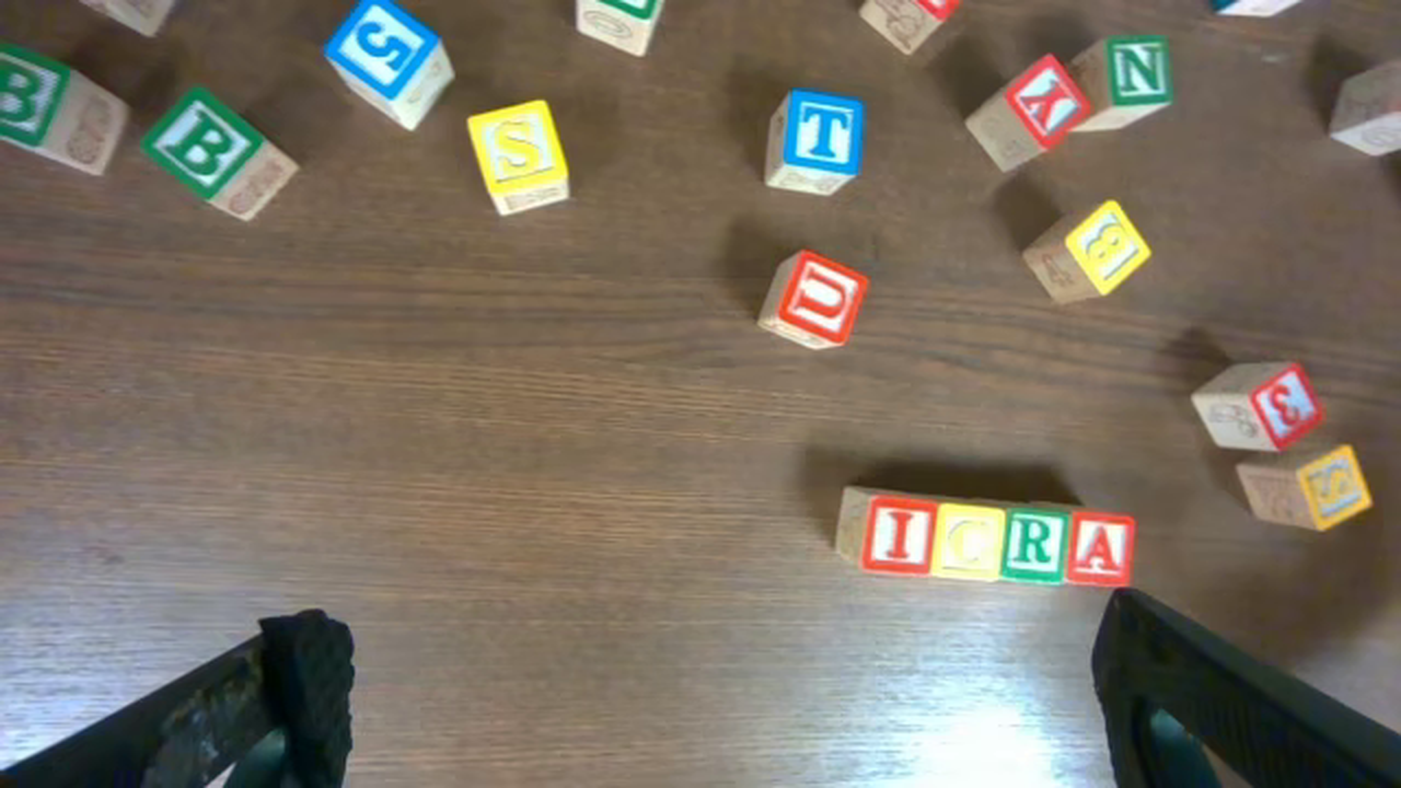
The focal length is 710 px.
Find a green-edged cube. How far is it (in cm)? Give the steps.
Position in the image: (1038, 526)
Opposite edges: (1032, 583), (1040, 509)
Size in pixels = sqrt((1040 - 1032)^2 + (583 - 509)^2) = 74 px
True size ≈ 3.1 cm
Distance = focal length * true size / size in pixels = 710 * 3.1 / 74 = 29.7 cm
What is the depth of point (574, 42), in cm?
29.7
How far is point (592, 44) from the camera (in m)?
0.30
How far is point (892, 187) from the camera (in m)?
0.32
